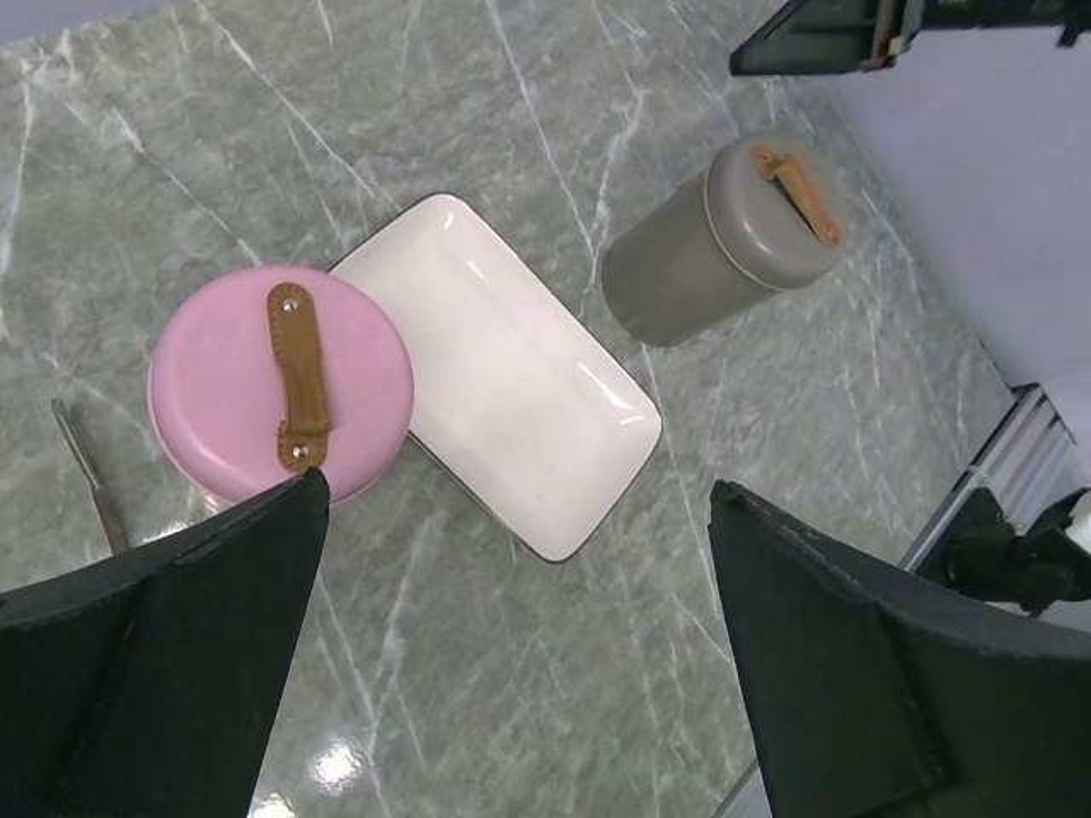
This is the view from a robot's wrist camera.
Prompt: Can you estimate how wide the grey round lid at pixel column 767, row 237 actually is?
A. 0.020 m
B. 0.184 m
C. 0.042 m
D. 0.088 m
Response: D. 0.088 m

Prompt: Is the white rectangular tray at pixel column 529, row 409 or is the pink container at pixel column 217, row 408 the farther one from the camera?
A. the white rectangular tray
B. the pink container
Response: A. the white rectangular tray

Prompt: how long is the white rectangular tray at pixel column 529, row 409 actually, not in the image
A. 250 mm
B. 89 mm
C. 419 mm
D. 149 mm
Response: A. 250 mm

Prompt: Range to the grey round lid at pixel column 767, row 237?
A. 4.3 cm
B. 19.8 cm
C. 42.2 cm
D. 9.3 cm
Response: C. 42.2 cm

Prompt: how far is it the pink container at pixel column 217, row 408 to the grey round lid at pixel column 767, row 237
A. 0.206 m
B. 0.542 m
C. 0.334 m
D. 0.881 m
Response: C. 0.334 m

